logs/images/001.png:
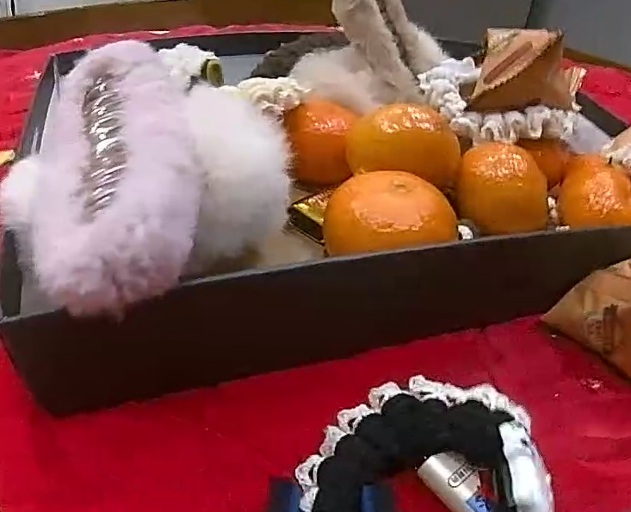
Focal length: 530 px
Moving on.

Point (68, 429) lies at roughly 13 centimetres from the camera.
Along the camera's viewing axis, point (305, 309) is 14 centimetres out.
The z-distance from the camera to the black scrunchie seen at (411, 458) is 13 centimetres.
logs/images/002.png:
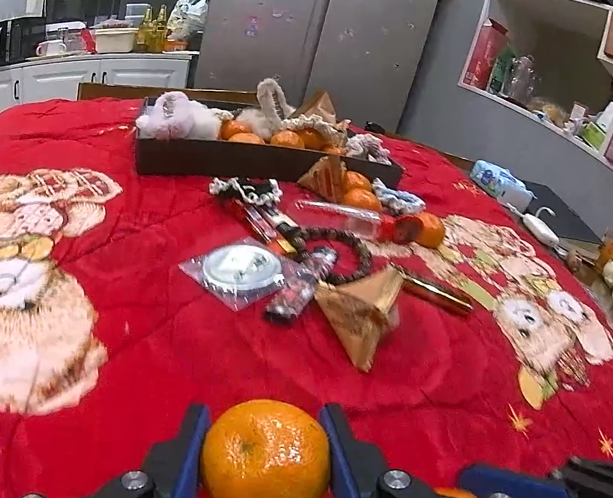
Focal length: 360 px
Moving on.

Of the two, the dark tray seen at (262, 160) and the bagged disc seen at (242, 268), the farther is the dark tray.
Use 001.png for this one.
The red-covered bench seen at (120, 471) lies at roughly 12 centimetres from the camera.
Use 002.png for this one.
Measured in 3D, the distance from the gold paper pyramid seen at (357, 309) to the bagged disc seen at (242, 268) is 8 centimetres.
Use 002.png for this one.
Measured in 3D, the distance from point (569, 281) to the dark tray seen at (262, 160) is 47 centimetres.
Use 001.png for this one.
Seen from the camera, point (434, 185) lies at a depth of 19 centimetres.
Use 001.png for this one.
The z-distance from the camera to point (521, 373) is 16 centimetres.
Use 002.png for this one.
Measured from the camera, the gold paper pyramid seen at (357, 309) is 20 centimetres away.
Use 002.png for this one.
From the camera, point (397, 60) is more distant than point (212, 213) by 109 centimetres.
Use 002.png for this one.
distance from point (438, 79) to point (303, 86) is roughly 59 centimetres
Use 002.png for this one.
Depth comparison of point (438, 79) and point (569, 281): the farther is point (438, 79).
